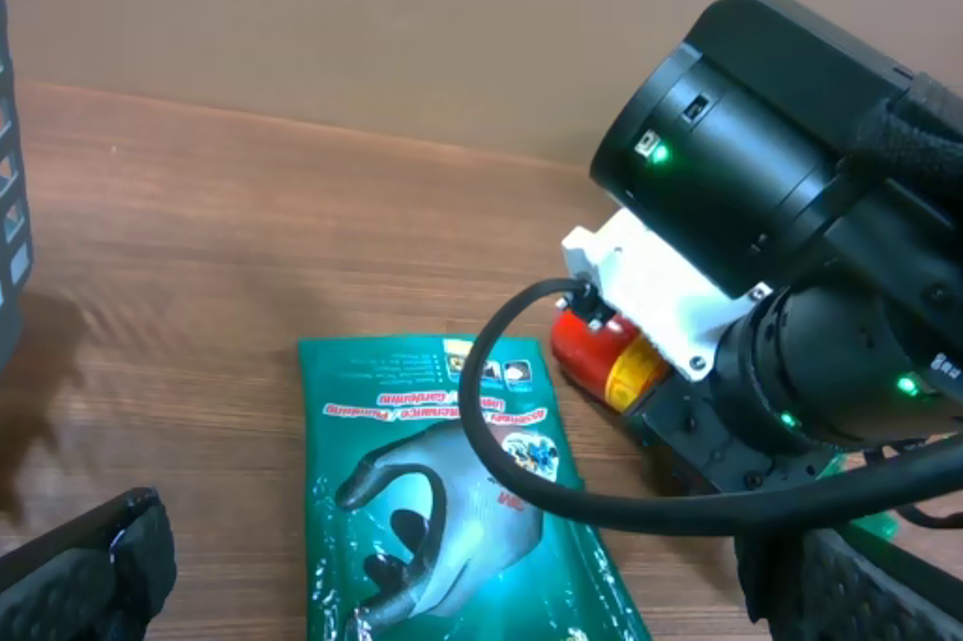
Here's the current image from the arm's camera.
> How far away is the glove packet at pixel (x=444, y=563) from the hand's fingertips? Give it in centimeters. Return JSON.
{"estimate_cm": 16.0}
